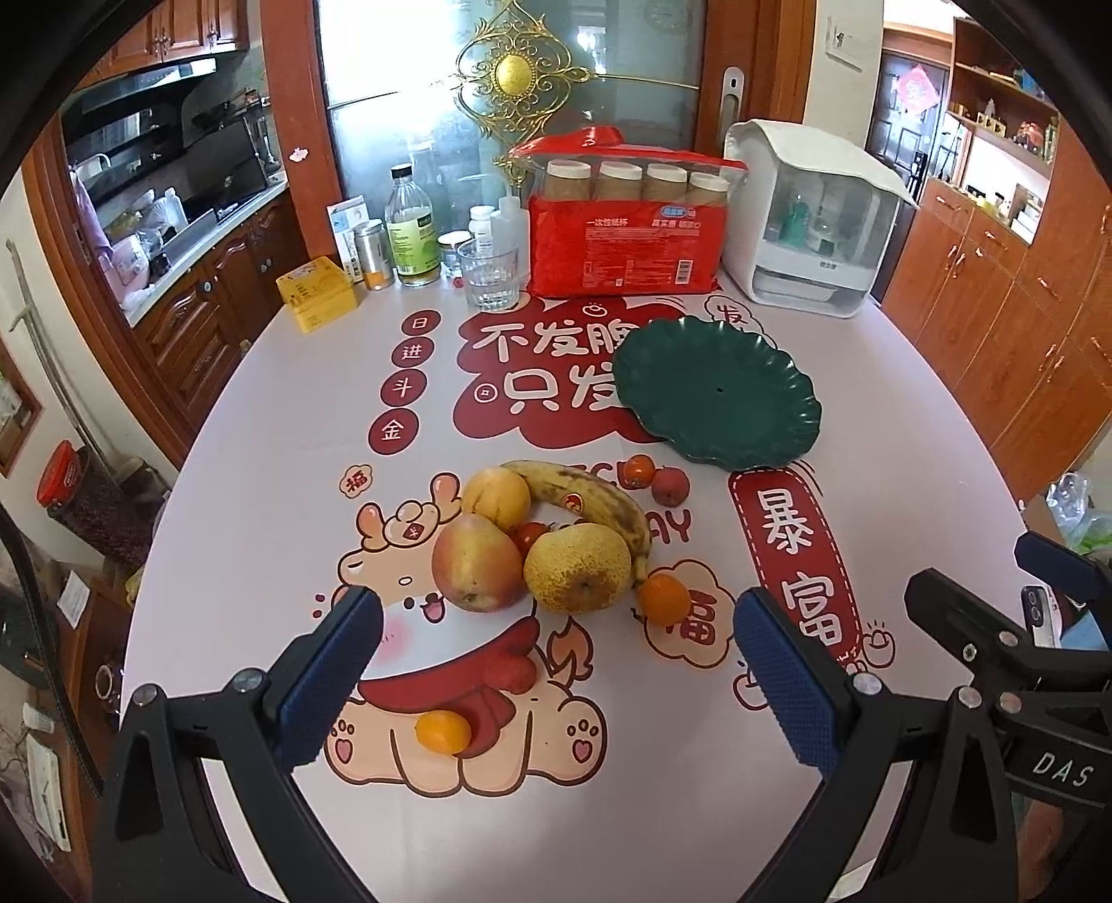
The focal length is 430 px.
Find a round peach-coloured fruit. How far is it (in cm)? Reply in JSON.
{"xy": [497, 496], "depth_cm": 31.0}
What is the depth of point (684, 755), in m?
0.239
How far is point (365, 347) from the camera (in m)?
0.510
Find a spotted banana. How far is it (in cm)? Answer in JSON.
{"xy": [591, 500], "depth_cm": 33.3}
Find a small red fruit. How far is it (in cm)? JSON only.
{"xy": [511, 673], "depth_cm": 25.3}
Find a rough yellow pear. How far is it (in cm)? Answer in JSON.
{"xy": [577, 569], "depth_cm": 26.2}
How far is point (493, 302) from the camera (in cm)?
54.7
